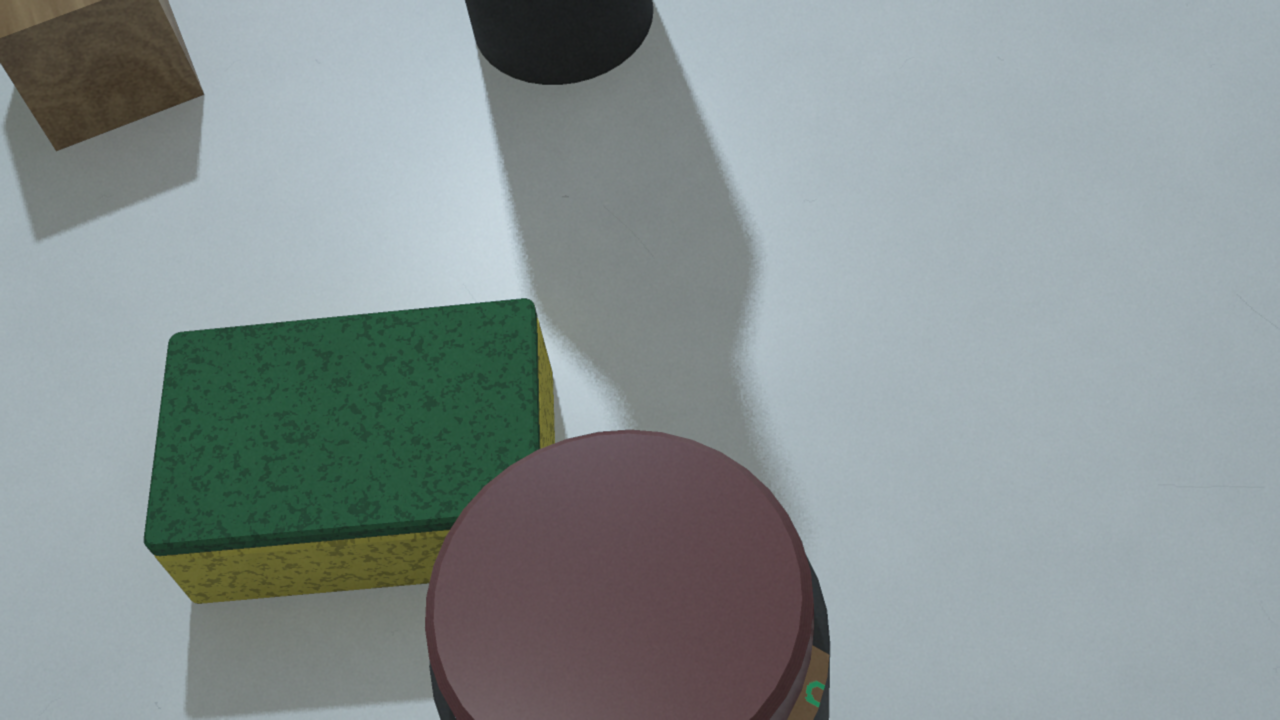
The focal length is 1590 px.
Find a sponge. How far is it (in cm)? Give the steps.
Position in the image: (338, 444)
Edges: (152, 472), (554, 433)
Apparent size = √((554 − 152)² + (472 − 433)²) = 404 px
True size ≈ 10.2 cm
Depth = focal length × true size ÷ apparent size = 1590 × 10.2 ÷ 404 = 40.1 cm
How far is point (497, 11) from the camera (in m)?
0.48
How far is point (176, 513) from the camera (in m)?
0.40
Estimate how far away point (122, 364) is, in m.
0.47
